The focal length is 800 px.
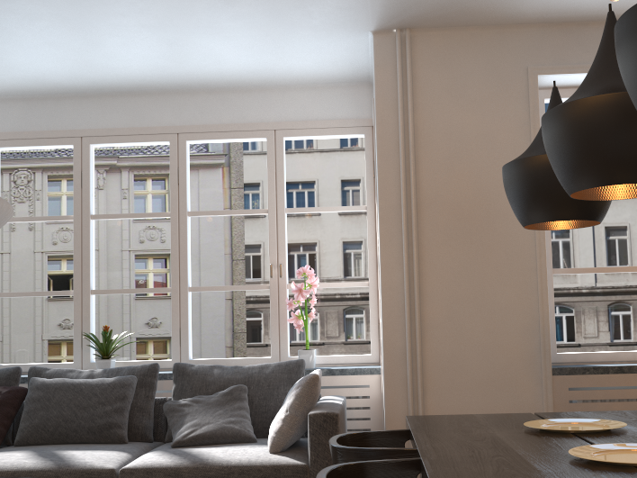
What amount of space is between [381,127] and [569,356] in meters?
1.74

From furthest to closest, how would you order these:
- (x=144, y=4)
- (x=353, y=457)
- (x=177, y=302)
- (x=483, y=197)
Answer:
1. (x=177, y=302)
2. (x=483, y=197)
3. (x=144, y=4)
4. (x=353, y=457)

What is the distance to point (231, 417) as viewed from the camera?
4.52 meters

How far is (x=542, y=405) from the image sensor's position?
4381 mm

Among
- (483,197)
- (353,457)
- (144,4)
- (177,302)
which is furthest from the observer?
(177,302)

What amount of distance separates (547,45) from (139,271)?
193ft

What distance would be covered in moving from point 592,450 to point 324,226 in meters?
58.3

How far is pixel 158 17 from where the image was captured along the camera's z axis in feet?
14.6

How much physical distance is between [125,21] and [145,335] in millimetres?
58122

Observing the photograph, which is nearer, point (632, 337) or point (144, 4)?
point (144, 4)

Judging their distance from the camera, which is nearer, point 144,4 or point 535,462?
point 535,462

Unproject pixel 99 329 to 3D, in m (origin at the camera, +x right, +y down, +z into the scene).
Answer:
(-16.75, 6.97, 61.24)

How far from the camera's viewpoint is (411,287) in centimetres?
451

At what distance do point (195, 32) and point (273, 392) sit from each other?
7.06 feet

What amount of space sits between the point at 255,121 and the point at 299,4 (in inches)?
57.9

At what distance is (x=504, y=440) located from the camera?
2.55 meters

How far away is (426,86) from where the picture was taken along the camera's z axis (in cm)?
464

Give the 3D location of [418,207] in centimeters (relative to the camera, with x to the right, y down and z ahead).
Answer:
(58, -18, 456)

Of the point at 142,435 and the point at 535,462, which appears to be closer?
the point at 535,462

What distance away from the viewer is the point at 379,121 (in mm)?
4633

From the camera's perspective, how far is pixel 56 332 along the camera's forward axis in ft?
202

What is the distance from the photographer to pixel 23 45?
482 cm

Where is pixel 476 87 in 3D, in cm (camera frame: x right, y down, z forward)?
(92, -87, 461)
